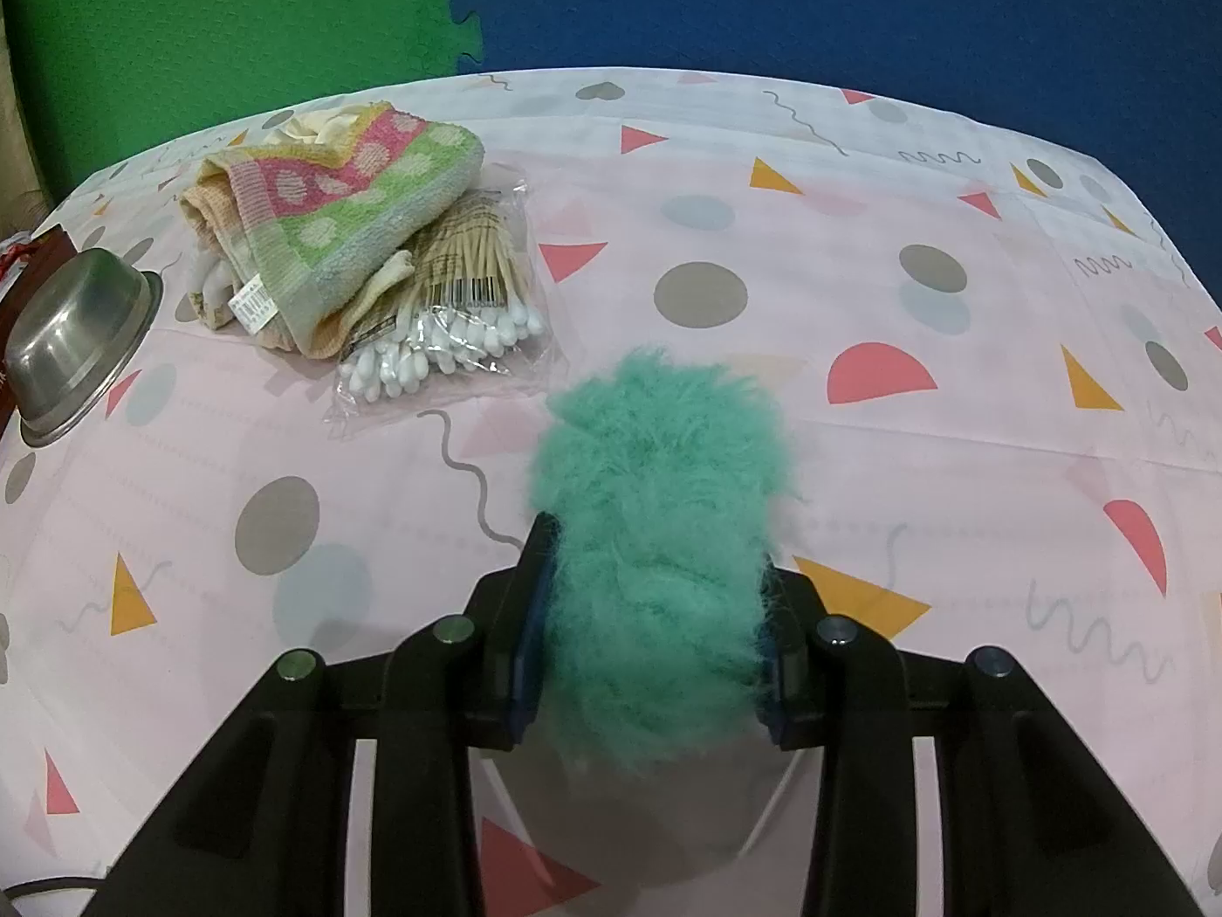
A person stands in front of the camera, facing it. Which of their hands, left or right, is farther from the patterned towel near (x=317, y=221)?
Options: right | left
left
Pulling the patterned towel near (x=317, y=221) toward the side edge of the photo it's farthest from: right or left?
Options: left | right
right
